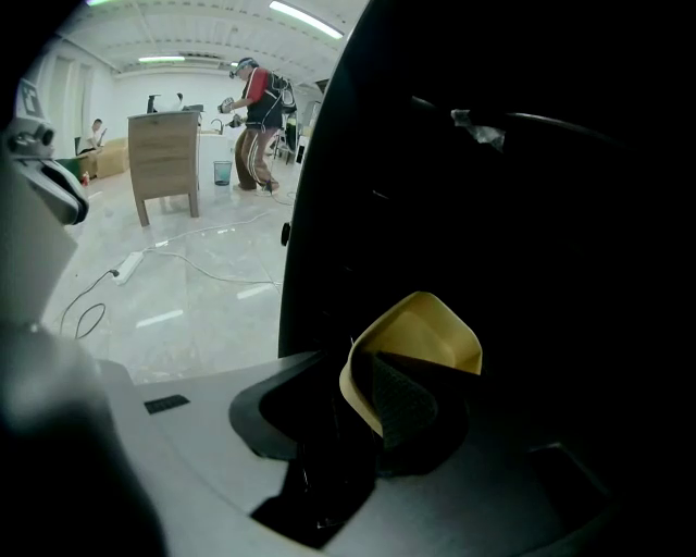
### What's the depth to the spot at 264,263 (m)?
0.843 m

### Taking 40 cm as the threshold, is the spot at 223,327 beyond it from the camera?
yep

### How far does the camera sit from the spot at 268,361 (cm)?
50.4 cm

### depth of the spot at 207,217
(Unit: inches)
38.4 in

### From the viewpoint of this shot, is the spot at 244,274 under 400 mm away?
nope

